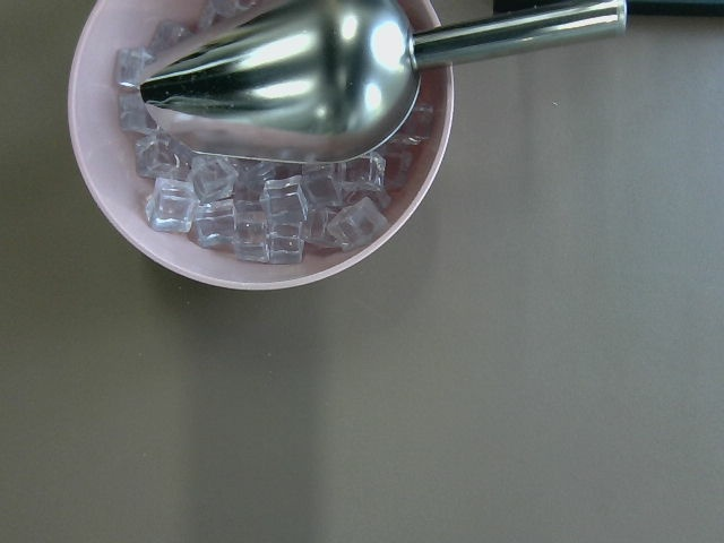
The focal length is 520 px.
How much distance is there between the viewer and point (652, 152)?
1.180 ft

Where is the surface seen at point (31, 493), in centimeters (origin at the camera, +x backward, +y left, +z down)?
(-36.3, 23.2, 15.7)

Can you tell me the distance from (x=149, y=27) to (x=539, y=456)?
1.198ft

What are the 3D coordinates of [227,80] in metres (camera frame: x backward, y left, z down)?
(-0.268, 0.069, -0.097)

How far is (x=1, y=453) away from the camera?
1.198 ft

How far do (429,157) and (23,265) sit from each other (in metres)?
0.296

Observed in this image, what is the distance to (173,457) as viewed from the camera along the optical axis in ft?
1.186

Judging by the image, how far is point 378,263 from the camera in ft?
1.191

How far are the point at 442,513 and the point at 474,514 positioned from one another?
2.1 cm

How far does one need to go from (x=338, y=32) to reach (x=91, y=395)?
292mm

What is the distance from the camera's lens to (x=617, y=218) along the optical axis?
1.176 feet

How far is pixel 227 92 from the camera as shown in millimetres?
269

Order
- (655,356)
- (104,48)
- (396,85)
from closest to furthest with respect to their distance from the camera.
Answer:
(396,85), (104,48), (655,356)

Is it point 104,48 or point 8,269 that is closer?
point 104,48

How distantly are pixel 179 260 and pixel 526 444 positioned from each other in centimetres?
25.4

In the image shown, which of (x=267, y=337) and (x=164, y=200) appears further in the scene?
(x=267, y=337)

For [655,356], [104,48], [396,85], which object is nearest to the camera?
[396,85]

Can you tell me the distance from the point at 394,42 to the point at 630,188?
206mm

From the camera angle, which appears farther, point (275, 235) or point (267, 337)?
point (267, 337)

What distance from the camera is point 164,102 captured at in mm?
281

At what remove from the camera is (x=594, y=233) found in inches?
14.11

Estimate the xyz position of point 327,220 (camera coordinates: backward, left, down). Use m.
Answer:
(-0.309, 0.021, -0.029)

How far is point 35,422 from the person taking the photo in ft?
1.199
